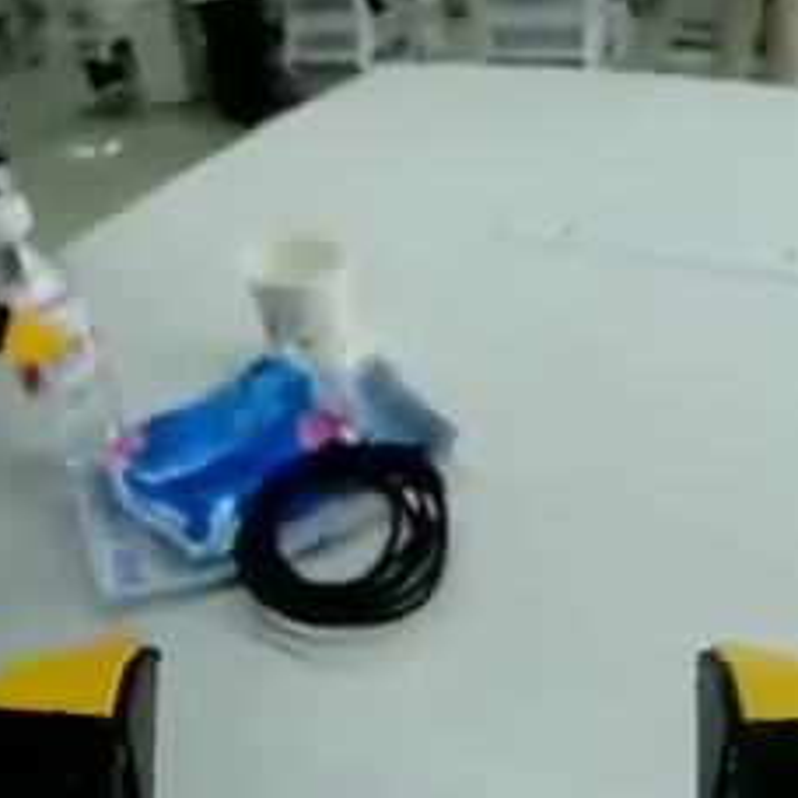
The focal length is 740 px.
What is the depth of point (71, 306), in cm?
39.7
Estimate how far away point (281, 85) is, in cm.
330.8
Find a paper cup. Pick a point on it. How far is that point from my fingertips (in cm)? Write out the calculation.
Where the fingertips would meet: at (471, 604), depth ≈ 12.8 cm
Paper cup: at (299, 271), depth ≈ 49.3 cm
Forward = object depth - fingertip depth = 49.3 - 12.8 = 36.5 cm
Right of the fingertips ≈ -8.6 cm
Down from the fingertips ≈ -7.6 cm
Total distance = √(forward² + right² + down²) = √(36.5² + (-8.6)² + (-7.6)²) = 38.3 cm
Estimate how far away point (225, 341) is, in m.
0.55
